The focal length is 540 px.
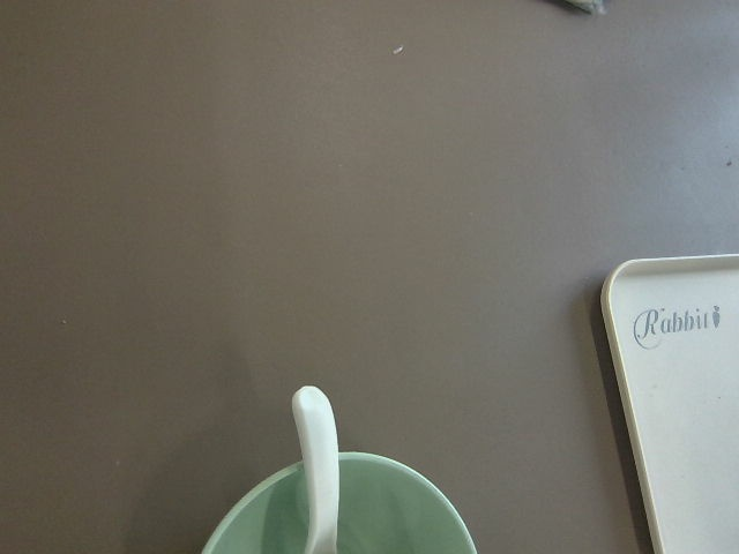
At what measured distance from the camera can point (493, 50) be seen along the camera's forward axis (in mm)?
404

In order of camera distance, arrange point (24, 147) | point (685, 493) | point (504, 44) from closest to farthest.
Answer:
point (24, 147), point (685, 493), point (504, 44)

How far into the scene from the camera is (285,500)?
9.98 inches

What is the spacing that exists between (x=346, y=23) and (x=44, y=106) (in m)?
0.196

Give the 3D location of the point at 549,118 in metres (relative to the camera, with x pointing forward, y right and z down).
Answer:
(0.406, 0.135, -0.122)

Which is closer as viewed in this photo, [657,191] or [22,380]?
[22,380]

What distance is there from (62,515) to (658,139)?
480 mm

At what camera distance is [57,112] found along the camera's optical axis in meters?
0.294

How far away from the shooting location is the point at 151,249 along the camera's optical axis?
0.292m

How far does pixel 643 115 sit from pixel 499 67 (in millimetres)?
135

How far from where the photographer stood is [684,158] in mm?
442

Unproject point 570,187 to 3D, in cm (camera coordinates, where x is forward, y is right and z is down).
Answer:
(39.6, 14.8, -6.8)

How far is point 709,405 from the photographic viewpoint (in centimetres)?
38.5

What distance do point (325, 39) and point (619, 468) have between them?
344mm

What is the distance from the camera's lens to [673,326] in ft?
1.287

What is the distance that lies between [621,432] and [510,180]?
0.613ft

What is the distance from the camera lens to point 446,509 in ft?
0.827

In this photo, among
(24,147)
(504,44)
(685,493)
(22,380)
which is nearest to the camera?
(22,380)

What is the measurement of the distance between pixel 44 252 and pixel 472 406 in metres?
0.254

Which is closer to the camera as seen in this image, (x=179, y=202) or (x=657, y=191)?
(x=179, y=202)

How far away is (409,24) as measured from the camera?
385 millimetres

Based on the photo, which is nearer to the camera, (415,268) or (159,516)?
(159,516)

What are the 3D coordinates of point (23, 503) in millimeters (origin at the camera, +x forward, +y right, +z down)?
(247, -160, 104)
